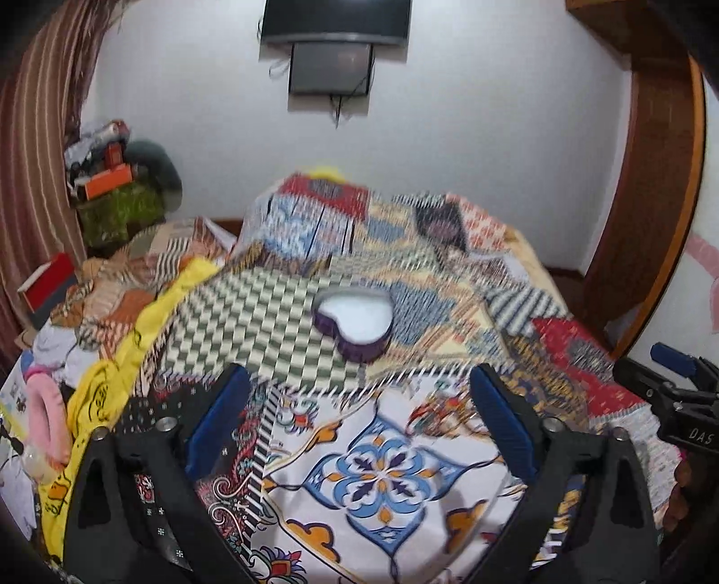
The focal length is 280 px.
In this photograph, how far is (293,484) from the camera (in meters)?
0.162

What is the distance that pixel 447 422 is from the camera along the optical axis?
19.9cm

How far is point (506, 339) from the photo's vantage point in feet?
1.023

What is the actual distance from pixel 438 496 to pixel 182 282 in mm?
537

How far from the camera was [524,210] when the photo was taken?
1535mm

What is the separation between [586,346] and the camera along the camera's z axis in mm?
325

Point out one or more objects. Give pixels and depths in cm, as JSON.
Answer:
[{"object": "patchwork quilt", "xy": [382, 476], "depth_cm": 15.1}, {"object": "purple heart-shaped box", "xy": [354, 321], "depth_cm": 31.7}]

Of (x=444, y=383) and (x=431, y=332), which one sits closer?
(x=444, y=383)

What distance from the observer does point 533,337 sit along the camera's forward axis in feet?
1.091

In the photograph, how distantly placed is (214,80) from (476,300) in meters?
1.640

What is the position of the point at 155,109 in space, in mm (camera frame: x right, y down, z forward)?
(-1231, -1079, 1037)

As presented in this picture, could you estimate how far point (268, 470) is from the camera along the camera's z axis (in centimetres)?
16.9

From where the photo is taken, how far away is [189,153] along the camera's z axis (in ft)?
4.087

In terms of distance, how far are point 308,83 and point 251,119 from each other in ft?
1.211

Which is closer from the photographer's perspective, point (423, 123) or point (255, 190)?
point (423, 123)

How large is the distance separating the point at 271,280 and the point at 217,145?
1362 millimetres

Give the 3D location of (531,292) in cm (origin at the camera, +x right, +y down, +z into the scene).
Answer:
(30.4, 0.5, 42.6)

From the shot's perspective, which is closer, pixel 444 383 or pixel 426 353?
pixel 444 383
